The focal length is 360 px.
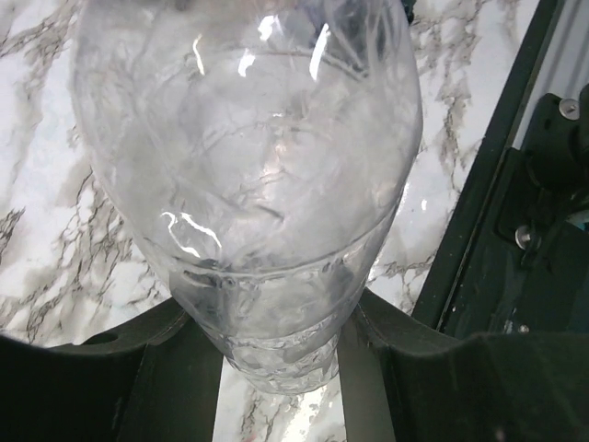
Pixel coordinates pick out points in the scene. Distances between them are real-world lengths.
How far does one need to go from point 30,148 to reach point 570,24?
2.179ft

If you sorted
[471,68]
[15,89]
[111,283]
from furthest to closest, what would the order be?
1. [471,68]
2. [15,89]
3. [111,283]

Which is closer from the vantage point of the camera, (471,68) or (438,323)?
(438,323)

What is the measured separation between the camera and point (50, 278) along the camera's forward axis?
323 millimetres

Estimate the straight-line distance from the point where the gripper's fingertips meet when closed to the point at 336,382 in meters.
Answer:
0.231

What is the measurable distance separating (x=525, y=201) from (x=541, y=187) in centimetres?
2.5

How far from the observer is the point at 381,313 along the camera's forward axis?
9.1 cm

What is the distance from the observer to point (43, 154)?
0.346 m

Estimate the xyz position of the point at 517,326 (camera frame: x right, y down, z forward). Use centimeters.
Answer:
(22.8, 10.4, 36.9)

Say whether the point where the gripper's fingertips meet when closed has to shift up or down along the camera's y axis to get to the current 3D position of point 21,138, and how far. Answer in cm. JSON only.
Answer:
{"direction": "up", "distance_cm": 10.3}

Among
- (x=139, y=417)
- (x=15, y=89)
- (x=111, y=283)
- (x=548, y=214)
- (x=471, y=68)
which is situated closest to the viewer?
(x=139, y=417)

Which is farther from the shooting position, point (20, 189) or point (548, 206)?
point (548, 206)

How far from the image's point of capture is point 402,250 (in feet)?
1.227

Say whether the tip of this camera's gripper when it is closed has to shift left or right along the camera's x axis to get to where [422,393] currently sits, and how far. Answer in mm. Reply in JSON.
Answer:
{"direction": "right", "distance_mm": 24}

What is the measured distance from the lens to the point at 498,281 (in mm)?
380

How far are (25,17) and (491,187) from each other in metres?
0.537

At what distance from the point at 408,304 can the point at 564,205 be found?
0.706ft

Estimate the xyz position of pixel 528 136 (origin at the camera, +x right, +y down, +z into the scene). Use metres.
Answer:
(0.274, -0.105, 0.422)

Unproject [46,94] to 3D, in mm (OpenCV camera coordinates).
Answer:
(-253, -132, 360)

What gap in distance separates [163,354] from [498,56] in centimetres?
52.5

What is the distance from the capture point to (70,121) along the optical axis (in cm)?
35.7

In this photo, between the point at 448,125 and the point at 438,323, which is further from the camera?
the point at 448,125

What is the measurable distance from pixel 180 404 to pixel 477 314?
1.189 ft

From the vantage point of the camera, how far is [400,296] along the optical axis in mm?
363

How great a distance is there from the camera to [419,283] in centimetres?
36.8

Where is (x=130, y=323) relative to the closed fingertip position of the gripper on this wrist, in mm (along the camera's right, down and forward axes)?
(-33, 5, -64)

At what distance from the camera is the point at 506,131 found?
0.425 meters
